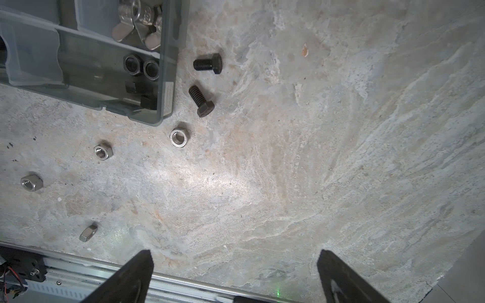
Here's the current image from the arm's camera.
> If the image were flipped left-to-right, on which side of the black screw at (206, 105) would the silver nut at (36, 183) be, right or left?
right
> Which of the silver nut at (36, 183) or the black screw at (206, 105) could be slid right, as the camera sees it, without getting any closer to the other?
the black screw
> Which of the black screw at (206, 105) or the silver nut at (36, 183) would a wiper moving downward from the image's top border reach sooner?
the black screw
